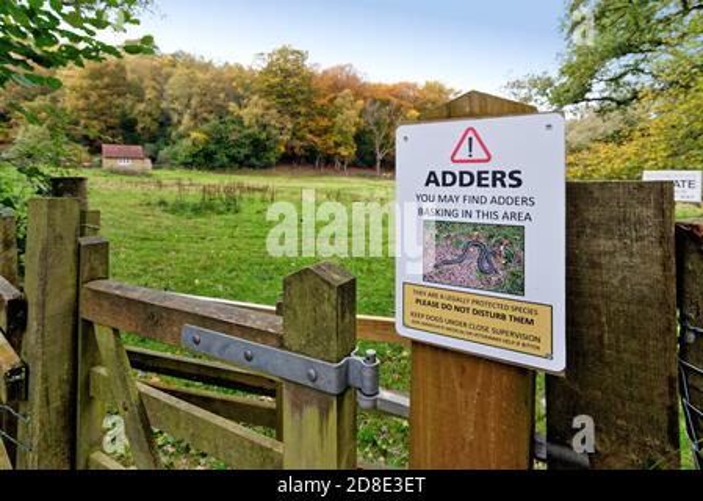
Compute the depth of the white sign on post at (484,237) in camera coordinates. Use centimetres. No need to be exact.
96
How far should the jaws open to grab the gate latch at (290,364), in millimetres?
52
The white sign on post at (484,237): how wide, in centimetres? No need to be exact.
29
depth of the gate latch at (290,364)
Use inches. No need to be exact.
41
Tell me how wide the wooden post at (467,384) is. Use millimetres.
216
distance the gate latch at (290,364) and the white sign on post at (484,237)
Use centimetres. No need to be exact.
43
